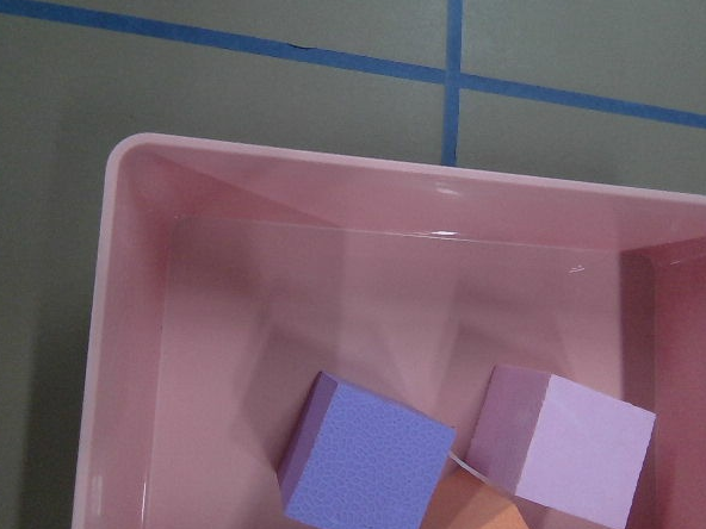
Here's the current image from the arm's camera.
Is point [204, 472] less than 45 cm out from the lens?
yes
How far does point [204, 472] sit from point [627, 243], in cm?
28.2 cm
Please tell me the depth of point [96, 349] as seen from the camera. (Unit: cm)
20.3 cm
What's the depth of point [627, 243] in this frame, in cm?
33.9 cm
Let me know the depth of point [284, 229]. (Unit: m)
0.318 m
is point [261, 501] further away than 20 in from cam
no
